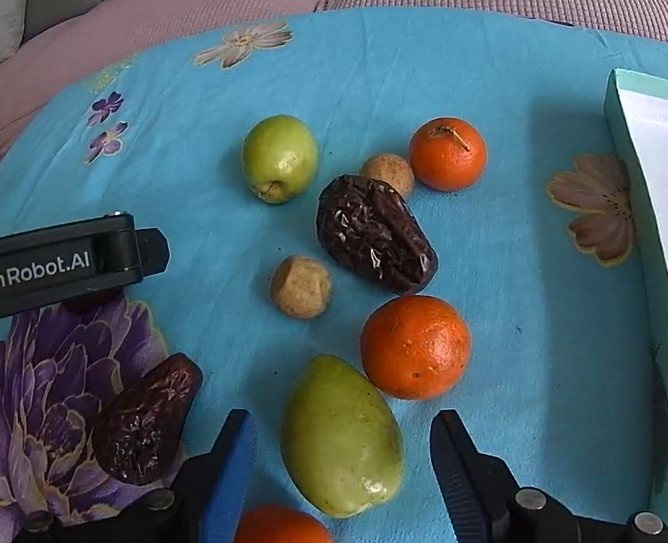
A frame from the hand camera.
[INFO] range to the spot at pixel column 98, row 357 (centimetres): 17.8
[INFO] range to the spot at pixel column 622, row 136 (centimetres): 15.8
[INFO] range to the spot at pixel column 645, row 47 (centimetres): 22.8
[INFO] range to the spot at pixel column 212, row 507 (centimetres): 7.1
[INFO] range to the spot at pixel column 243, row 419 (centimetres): 10.6
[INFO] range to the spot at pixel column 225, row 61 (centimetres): 30.5
